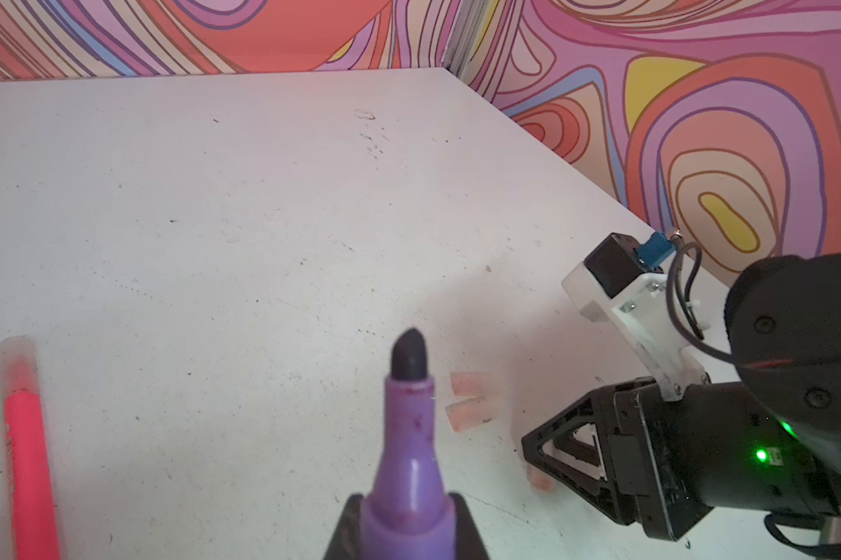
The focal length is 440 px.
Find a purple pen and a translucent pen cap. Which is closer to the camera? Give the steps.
Purple pen: at (407, 507), depth ≈ 6.1 cm
Translucent pen cap: at (18, 355), depth ≈ 24.7 cm
Compare the depths: 6.1 < 24.7
Answer: purple pen
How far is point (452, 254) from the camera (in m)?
0.441
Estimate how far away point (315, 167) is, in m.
0.474
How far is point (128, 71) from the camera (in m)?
0.512
